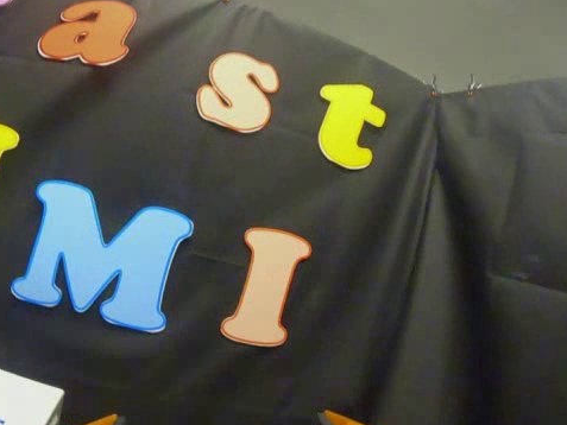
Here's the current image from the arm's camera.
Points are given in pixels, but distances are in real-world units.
How far from point (x=188, y=150) is point (x=284, y=169)? Answer in a sentence.
In the real scene, point (x=284, y=169) and point (x=188, y=150) are separated by 9.1 inches, point to point.

which one closer to camera, point (x=461, y=327) or point (x=420, y=259)? Answer in a sentence.
Between point (x=461, y=327) and point (x=420, y=259), the one more in the foreground is point (x=461, y=327).

how far away is point (x=188, y=150) from the camera in this shot
Answer in a sentence.
In this image, the depth of point (x=188, y=150) is roughly 31.9 inches.

How far is point (x=427, y=283) away from point (x=461, y=327)? Answer in a sentence.
distance from point (x=427, y=283) to point (x=461, y=327) is roughly 5.9 inches

Give the depth of point (x=427, y=283) relative to the camera. Answer in a sentence.
Point (x=427, y=283) is at a depth of 33.7 inches.

Where along the depth axis is point (x=168, y=266), counting from the camera? Answer in a sentence.
Point (x=168, y=266) lies at roughly 29.6 inches from the camera.

